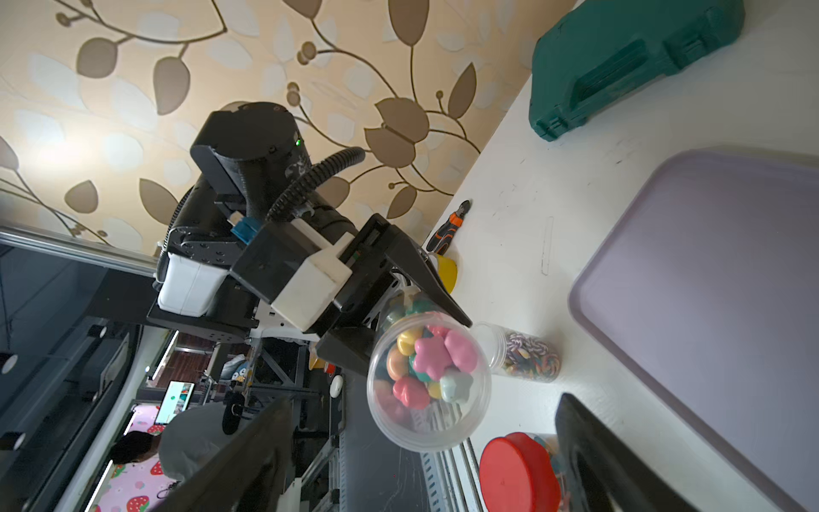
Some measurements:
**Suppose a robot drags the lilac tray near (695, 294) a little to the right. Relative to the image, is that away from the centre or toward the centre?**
away from the centre

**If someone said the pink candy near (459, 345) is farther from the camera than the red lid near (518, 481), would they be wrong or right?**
wrong

